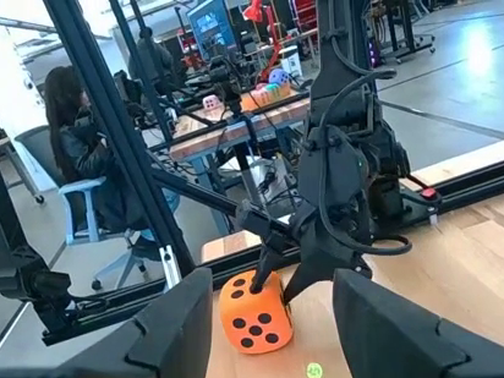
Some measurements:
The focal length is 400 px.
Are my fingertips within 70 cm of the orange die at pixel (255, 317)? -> yes
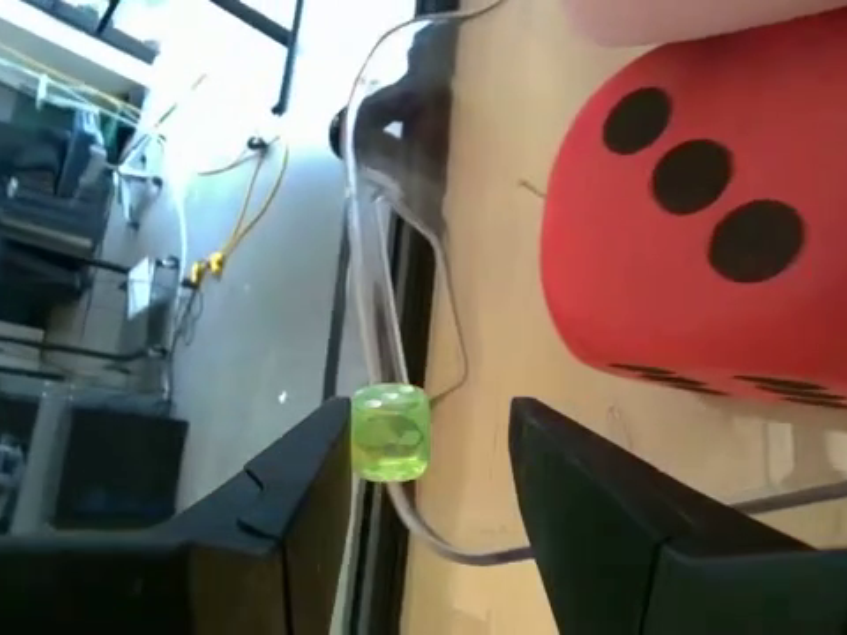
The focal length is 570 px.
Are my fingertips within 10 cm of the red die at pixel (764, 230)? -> yes
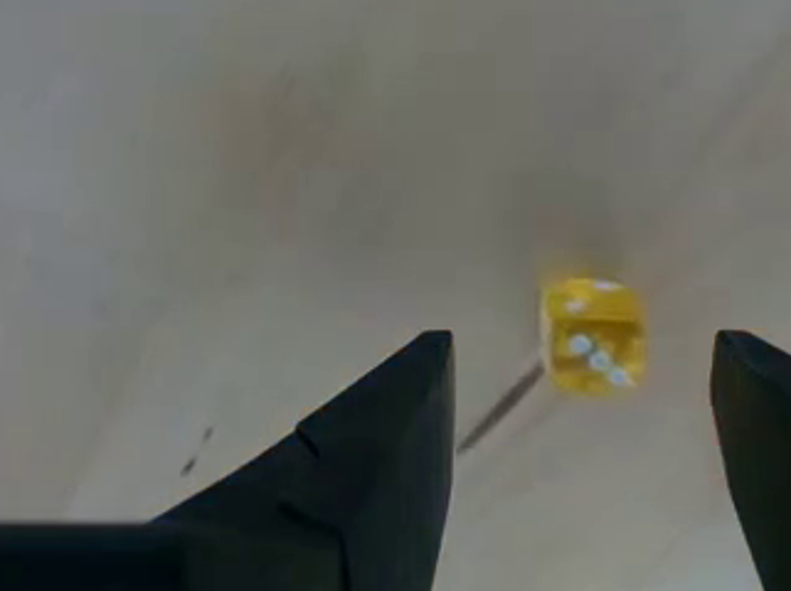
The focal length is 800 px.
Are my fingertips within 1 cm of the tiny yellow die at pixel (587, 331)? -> no
